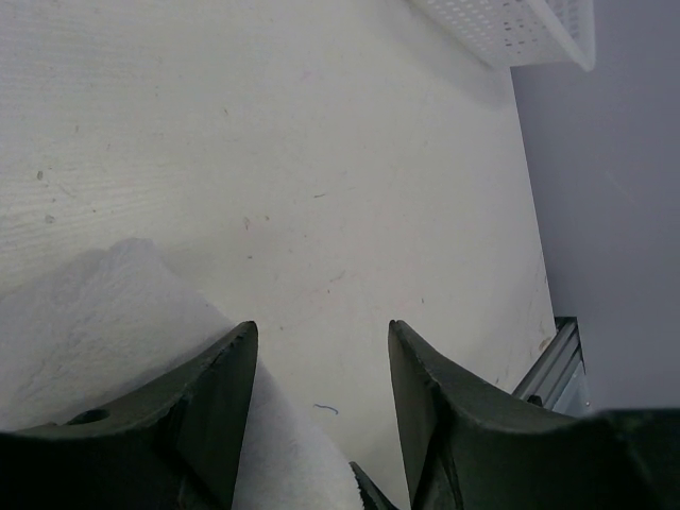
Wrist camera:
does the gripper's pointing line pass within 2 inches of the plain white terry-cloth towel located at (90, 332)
no
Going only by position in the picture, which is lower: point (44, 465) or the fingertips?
point (44, 465)
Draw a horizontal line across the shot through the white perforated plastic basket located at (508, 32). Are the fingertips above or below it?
below
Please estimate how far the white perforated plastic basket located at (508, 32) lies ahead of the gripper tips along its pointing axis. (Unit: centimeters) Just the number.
34.0
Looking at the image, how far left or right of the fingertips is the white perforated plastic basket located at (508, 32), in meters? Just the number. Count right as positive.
0.165
